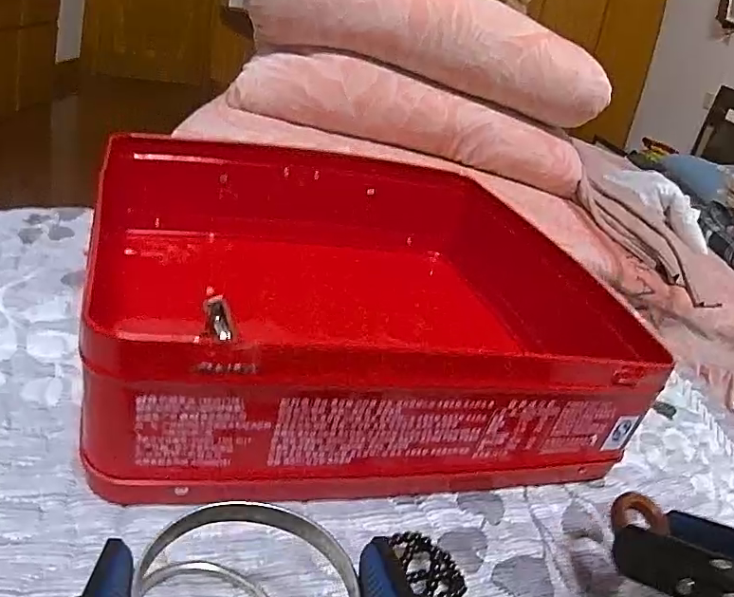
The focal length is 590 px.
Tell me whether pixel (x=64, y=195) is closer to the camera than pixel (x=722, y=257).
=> No
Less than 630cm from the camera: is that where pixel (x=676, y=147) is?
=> Yes
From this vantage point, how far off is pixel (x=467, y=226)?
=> ~41.9cm
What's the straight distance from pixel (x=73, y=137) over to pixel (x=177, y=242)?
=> ~213.9cm
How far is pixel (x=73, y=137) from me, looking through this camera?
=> ~211.0cm
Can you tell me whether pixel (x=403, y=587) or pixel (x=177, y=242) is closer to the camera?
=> Pixel (x=403, y=587)
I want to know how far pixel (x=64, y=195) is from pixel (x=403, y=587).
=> ~178.6cm
